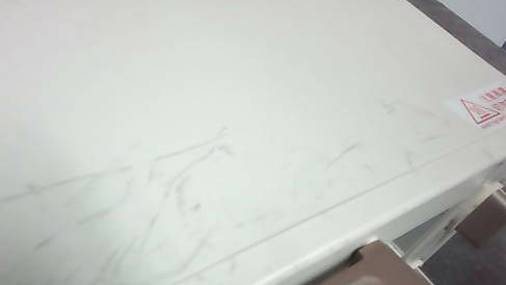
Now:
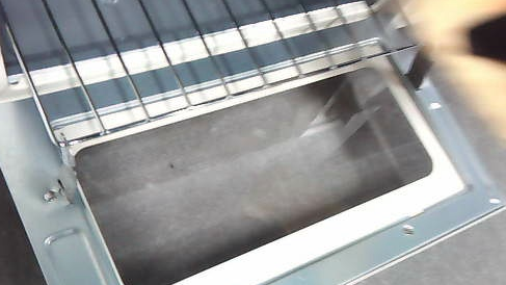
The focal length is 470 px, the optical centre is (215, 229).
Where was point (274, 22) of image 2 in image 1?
out of view
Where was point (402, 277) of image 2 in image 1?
out of view
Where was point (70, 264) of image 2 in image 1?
out of view
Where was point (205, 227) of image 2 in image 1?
out of view
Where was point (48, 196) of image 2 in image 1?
out of view
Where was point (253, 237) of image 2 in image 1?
out of view
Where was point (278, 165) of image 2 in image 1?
out of view
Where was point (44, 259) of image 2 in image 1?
out of view
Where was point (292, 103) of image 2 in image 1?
out of view
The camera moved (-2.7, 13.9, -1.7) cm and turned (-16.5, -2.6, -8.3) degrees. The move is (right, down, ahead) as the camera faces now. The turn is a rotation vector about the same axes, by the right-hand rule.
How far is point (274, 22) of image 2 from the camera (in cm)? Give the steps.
In image 1: out of view, so can't triangulate
Estimated depth ≈ 31.2 cm
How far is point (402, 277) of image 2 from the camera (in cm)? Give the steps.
In image 1: out of view, so can't triangulate
Estimated depth ≈ 33.1 cm
